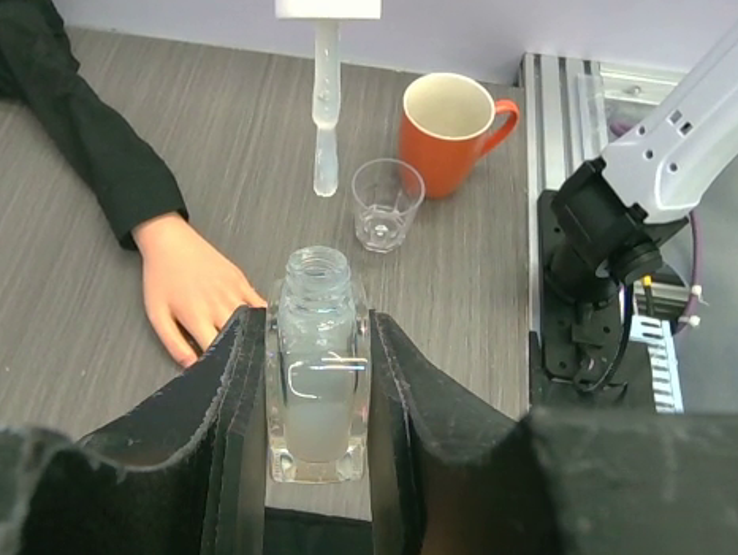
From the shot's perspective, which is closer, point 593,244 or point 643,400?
point 593,244

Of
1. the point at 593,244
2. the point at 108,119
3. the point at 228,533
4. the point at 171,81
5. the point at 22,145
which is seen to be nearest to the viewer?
the point at 228,533

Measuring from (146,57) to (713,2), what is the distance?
62.6 centimetres

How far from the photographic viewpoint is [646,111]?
2.332ft

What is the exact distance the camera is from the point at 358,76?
0.71m

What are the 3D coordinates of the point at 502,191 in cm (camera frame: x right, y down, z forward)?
(13.6, -8.9, 64.2)

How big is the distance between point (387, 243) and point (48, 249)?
317 mm

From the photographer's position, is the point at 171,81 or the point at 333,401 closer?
the point at 333,401

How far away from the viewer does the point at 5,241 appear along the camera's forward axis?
1.843 ft

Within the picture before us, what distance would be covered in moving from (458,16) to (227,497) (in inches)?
27.98

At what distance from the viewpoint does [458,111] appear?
0.58 metres

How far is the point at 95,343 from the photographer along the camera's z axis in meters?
0.52

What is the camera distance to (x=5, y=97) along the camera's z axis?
645 mm

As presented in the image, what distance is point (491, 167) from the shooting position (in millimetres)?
657

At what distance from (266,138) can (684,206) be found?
0.40 m

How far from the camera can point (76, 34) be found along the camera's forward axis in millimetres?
708

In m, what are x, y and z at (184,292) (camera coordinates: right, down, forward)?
(-0.154, 0.012, 0.512)

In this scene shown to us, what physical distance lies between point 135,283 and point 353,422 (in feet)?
1.57

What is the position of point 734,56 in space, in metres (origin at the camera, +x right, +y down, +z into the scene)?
(0.215, -0.131, 0.371)

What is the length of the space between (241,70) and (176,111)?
0.10 meters

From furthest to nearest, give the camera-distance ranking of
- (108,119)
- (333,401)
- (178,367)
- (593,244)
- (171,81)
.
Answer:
(171,81) → (108,119) → (178,367) → (593,244) → (333,401)

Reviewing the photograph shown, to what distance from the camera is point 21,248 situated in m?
0.56
